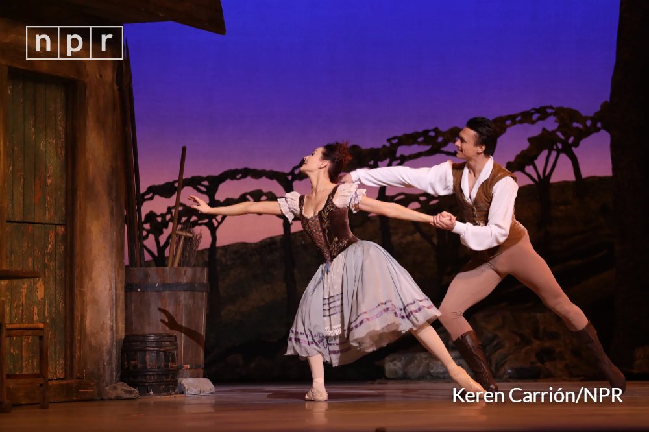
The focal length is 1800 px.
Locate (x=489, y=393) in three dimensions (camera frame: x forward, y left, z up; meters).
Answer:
(9.79, -0.90, -0.97)

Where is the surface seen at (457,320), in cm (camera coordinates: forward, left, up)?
(1059, -78, -61)

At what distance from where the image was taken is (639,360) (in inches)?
622

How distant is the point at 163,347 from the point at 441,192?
2.45 metres

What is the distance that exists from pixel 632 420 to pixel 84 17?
648cm

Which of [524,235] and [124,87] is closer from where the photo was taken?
[524,235]

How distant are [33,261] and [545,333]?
6.81 m

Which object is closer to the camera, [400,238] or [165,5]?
[165,5]

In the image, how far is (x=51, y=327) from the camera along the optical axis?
1184cm

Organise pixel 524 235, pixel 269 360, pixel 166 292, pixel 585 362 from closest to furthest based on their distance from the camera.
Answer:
pixel 524 235 < pixel 166 292 < pixel 585 362 < pixel 269 360

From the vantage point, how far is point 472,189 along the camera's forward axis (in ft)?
34.8

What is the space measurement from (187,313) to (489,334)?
190 inches

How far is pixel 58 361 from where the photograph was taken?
11.9 metres

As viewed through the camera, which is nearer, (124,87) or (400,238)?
(124,87)

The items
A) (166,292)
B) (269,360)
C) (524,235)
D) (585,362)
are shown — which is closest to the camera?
(524,235)

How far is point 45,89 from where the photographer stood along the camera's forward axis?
39.6 feet

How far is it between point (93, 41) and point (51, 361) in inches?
89.3

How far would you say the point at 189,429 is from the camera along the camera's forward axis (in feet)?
21.7

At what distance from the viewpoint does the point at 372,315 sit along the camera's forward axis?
32.1 ft

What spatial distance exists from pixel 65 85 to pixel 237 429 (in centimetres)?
612

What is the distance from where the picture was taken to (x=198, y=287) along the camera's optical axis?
42.9 ft

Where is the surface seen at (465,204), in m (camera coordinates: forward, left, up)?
(10.70, -0.84, 0.07)

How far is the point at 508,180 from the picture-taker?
1037 cm
